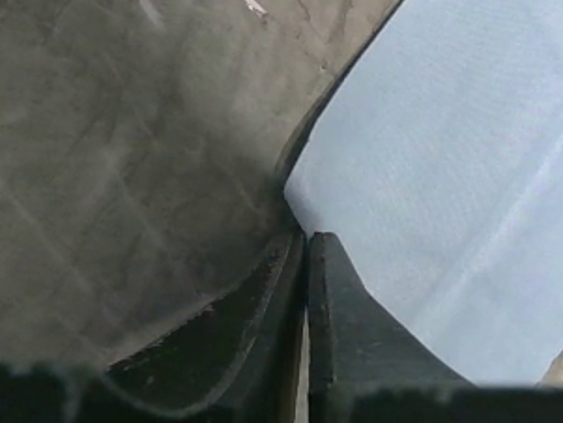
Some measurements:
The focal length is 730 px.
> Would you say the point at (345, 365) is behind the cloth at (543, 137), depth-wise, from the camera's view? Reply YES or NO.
NO.
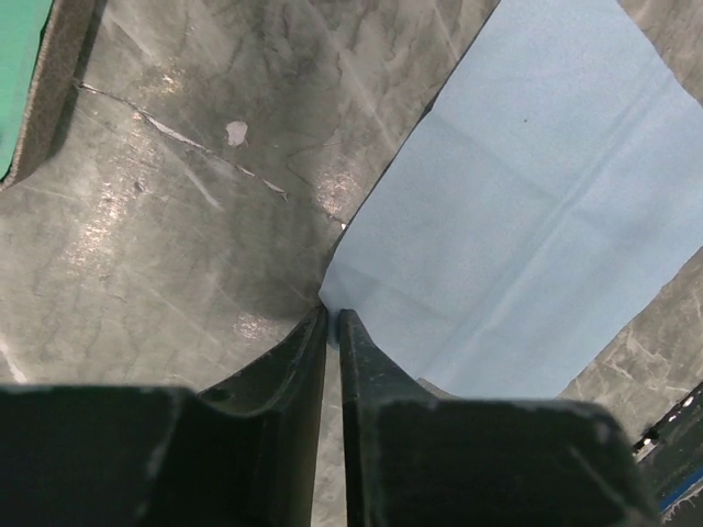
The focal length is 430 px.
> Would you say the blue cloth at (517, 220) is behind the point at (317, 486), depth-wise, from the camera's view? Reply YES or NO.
NO.
